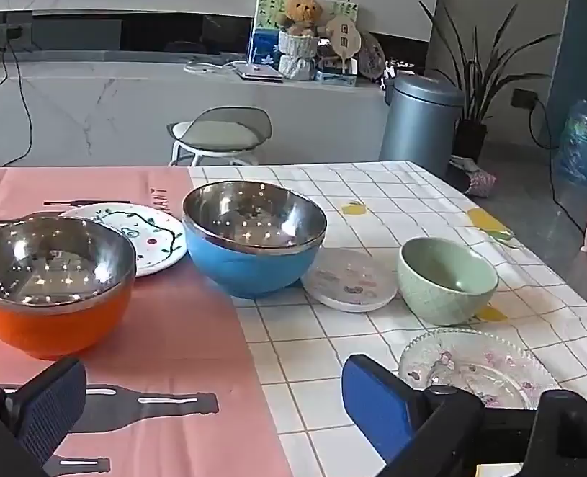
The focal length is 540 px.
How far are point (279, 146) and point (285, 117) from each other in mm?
101

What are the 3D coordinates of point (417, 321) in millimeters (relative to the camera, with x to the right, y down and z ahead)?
(113, 74, 475)

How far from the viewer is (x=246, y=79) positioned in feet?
5.493

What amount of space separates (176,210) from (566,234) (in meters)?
1.635

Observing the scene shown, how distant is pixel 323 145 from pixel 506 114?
1.056 metres

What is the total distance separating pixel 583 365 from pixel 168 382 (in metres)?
0.377

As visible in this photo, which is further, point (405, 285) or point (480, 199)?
point (480, 199)

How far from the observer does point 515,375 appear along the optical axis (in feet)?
1.380

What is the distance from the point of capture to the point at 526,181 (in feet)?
7.112

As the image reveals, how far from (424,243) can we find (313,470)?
0.263m

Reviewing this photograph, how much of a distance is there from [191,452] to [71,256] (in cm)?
17.6

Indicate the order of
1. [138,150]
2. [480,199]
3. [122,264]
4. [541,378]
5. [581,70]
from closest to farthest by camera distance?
[122,264]
[541,378]
[138,150]
[480,199]
[581,70]

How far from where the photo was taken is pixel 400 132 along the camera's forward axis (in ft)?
5.602

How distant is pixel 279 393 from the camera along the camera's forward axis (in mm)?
367

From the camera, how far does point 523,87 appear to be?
2.266m

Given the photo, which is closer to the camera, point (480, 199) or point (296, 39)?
point (296, 39)

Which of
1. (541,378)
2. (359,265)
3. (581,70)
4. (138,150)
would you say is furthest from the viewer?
(581,70)

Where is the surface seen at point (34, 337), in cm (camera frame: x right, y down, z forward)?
(-16.2, 6.4, 30.8)

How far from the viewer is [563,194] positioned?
2.145 m

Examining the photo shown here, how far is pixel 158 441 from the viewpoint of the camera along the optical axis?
309mm

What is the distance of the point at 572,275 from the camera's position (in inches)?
59.27

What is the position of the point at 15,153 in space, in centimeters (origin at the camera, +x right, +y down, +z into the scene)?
(-85.9, -26.8, 150.1)

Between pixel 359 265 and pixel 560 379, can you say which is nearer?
pixel 560 379
